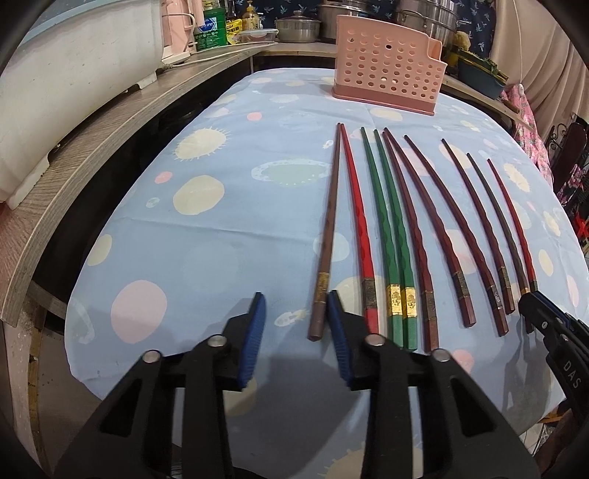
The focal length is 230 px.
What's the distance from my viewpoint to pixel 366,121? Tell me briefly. Pixel 366,121 is at a depth of 26 centimeters.
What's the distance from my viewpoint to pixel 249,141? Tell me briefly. Pixel 249,141 is at a depth of 23 centimeters.
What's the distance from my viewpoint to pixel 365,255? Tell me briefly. Pixel 365,255 is at a depth of 14 centimeters.
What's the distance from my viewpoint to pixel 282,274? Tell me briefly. Pixel 282,274 is at a depth of 14 centimeters.
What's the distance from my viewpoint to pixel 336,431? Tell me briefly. Pixel 336,431 is at a depth of 8 centimeters.
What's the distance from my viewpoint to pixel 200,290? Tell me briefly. Pixel 200,290 is at a depth of 13 centimeters.
